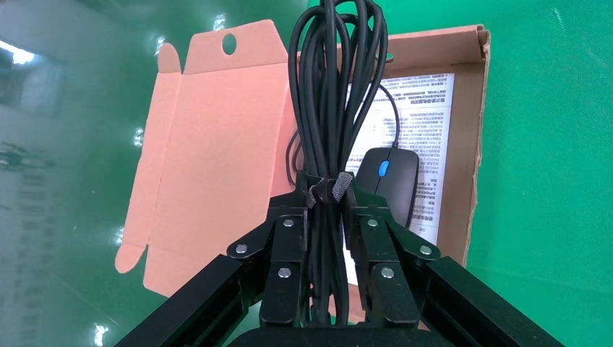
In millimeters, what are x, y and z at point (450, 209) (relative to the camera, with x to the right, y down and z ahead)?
(121, 27, 265)

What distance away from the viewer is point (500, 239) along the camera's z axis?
0.825 feet

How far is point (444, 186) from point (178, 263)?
328 mm

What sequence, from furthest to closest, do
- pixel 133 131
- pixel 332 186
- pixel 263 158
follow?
pixel 133 131
pixel 263 158
pixel 332 186

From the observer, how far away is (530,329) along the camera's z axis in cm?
7.8

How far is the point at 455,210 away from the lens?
26.4cm

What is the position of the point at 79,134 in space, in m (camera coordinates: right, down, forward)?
(-0.476, -0.089, 0.650)

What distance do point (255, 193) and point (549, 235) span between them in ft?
0.89

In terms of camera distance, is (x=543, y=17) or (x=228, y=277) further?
(x=543, y=17)

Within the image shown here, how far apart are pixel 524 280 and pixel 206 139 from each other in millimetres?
367

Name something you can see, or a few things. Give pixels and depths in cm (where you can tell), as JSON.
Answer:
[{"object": "bundled black data cable", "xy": [336, 95]}, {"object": "mouse", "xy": [390, 181], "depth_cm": 28.0}]

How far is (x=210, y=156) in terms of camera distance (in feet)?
1.31

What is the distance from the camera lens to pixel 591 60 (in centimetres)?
23.4

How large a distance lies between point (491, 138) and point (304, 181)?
19.4cm

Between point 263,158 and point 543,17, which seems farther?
point 263,158

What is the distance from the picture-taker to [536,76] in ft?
0.82

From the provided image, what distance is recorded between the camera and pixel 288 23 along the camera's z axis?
38.2 centimetres

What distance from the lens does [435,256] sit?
106mm
